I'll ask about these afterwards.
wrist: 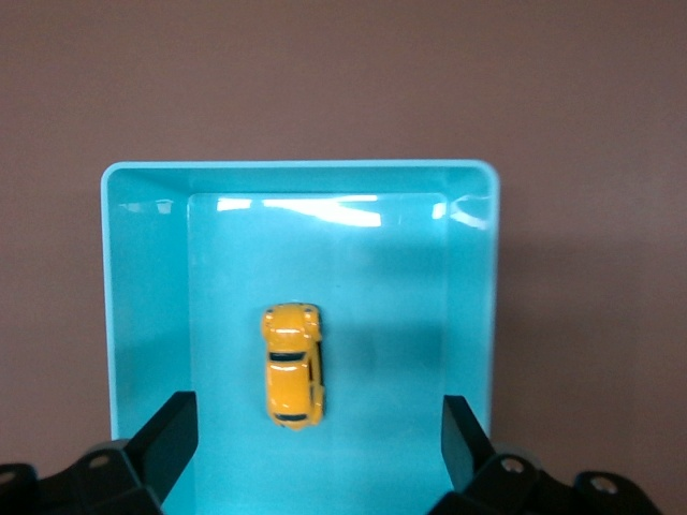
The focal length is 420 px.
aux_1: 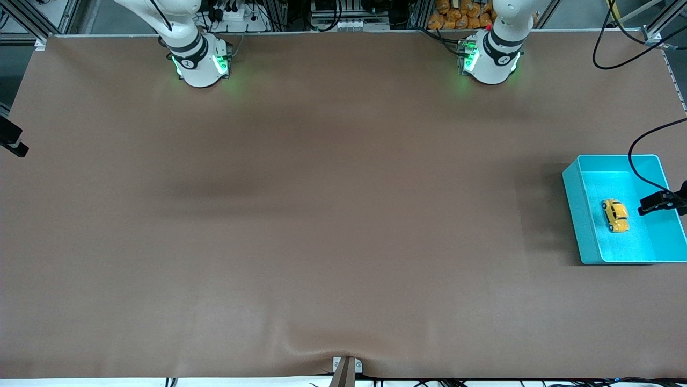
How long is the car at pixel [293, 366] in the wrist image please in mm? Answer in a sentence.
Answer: The estimate for the length of the car at pixel [293, 366] in the wrist image is 102 millimetres.
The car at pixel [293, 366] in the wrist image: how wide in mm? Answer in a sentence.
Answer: The real width of the car at pixel [293, 366] in the wrist image is roughly 44 millimetres.
